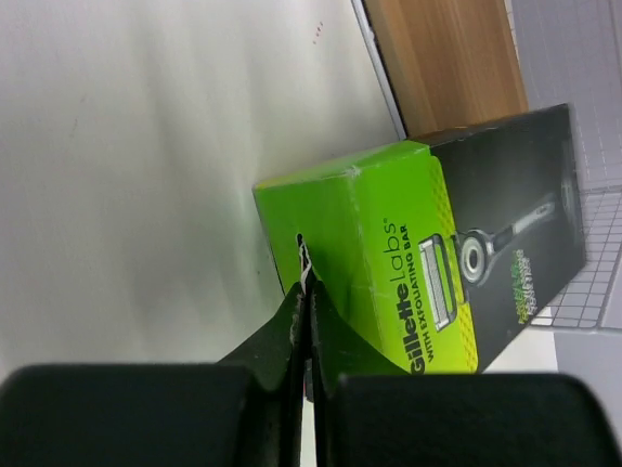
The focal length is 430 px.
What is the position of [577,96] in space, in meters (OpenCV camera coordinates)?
(0.234, -0.120, 0.371)

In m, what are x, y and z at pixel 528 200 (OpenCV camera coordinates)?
(0.100, -0.015, 0.196)

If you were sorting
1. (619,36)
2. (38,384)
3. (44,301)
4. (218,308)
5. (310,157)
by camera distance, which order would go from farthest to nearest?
(619,36)
(310,157)
(218,308)
(44,301)
(38,384)

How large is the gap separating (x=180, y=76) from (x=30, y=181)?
0.204 ft

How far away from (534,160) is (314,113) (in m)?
0.106

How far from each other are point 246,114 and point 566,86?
0.334m

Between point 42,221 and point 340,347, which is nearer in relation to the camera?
point 340,347

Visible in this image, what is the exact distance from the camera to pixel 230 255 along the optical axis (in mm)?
160

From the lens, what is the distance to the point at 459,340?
16.0cm

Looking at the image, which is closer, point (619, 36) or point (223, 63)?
point (223, 63)

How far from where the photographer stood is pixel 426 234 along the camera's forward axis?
0.147 metres

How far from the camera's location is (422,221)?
146 millimetres

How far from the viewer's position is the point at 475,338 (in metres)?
0.167

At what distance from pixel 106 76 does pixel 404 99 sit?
158 millimetres

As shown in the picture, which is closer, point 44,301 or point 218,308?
point 44,301

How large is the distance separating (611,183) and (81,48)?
41.6 cm

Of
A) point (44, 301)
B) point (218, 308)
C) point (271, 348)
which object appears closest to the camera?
point (271, 348)

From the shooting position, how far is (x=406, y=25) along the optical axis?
0.768ft

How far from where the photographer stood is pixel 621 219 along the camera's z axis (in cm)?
33.1

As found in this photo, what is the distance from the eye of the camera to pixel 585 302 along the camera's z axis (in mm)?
268

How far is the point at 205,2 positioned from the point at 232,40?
16 millimetres

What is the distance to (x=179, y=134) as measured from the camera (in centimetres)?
14.8

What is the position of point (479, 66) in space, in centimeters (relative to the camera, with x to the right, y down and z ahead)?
(12.0, -11.9, 30.1)
